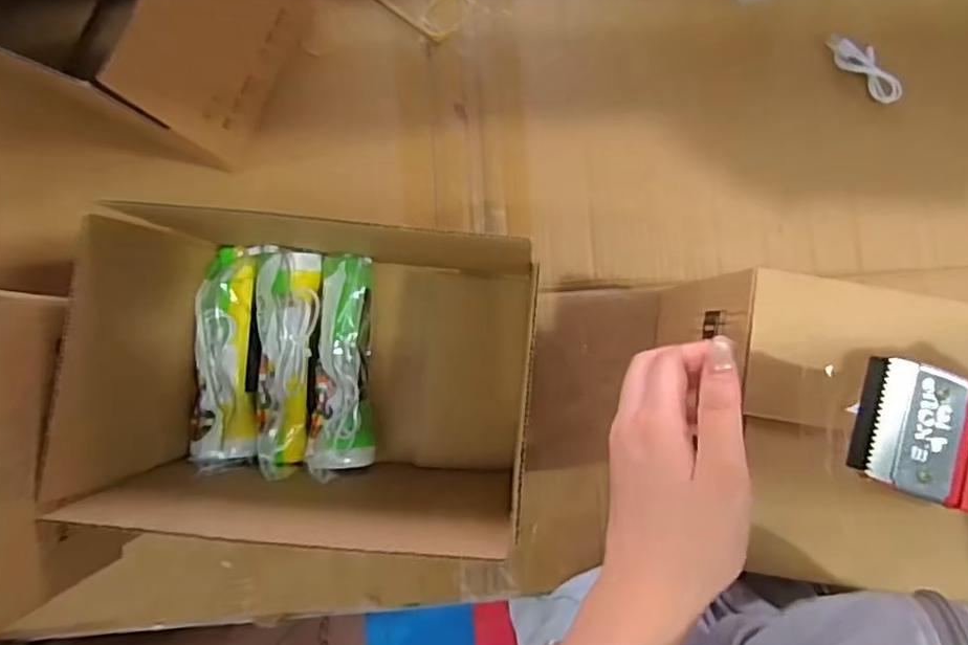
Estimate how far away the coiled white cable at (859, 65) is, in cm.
61.4
